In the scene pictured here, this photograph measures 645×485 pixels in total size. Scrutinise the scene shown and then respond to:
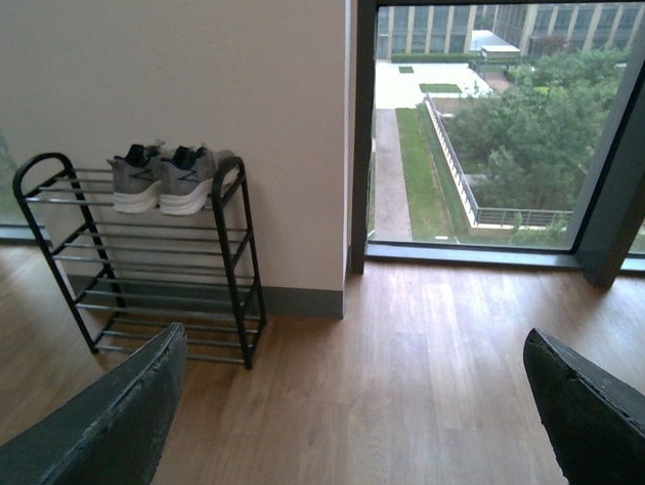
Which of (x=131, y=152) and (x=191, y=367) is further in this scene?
(x=191, y=367)

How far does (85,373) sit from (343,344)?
71.4 cm

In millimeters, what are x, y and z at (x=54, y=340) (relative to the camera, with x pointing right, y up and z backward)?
(-801, -294, -1206)

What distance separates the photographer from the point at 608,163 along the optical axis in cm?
119.5

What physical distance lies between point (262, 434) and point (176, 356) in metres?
0.940

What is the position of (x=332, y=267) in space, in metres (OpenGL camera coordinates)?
(0.025, -0.064, -1.062)

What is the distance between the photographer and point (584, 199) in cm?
127.4

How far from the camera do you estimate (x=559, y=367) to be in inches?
3.39

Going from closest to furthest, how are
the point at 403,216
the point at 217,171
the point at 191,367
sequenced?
the point at 217,171 < the point at 191,367 < the point at 403,216

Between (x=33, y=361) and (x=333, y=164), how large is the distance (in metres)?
1.016

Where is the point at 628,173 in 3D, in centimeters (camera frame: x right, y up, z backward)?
(85.7, 19.3, -113.3)

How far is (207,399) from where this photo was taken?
3.274 feet

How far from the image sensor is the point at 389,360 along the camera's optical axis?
110.6 cm

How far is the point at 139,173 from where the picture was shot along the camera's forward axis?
800 mm

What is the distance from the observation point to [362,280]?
4.553 ft

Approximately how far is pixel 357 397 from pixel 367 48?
86.9cm

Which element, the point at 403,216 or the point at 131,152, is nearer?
the point at 131,152

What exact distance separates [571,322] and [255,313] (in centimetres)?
94.7

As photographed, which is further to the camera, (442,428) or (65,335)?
(65,335)

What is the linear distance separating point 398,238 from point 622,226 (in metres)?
0.660

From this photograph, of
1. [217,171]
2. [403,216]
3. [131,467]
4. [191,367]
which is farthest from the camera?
[403,216]

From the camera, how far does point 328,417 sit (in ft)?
3.163

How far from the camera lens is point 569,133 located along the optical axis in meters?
1.172
